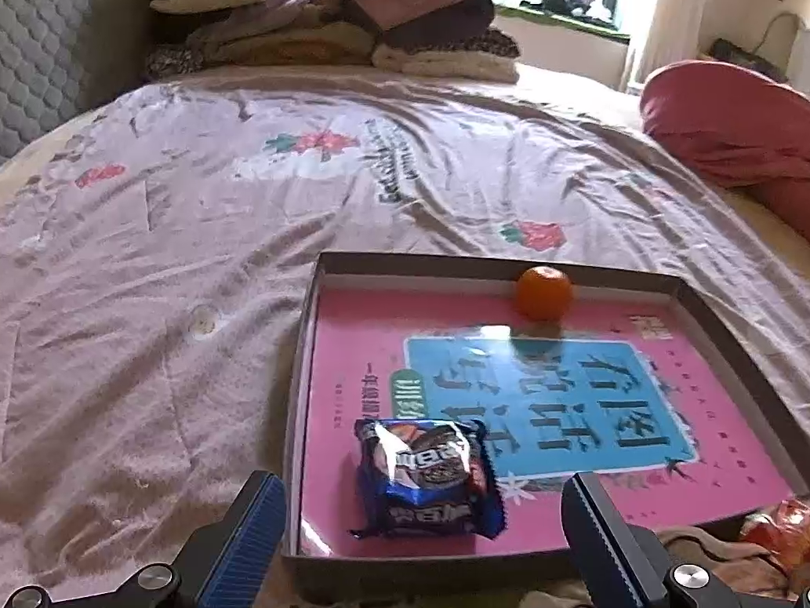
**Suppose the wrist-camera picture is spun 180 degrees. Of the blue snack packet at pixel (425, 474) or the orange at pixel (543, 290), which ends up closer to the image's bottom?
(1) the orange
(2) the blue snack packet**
1

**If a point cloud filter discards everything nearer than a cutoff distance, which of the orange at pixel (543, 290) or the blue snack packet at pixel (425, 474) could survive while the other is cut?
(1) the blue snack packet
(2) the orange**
2

